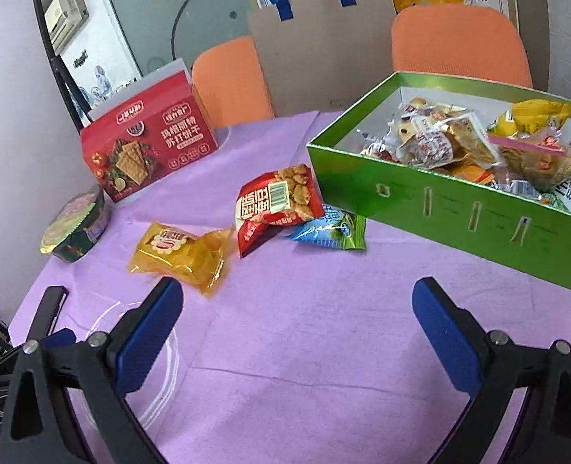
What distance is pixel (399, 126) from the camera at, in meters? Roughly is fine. 0.24m
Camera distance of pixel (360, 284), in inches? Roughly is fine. 8in
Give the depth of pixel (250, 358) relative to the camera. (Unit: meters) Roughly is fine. 0.18m
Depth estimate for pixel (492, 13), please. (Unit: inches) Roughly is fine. 13in
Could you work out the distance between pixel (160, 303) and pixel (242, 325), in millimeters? 122mm
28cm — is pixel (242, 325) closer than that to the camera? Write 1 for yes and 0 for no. 1
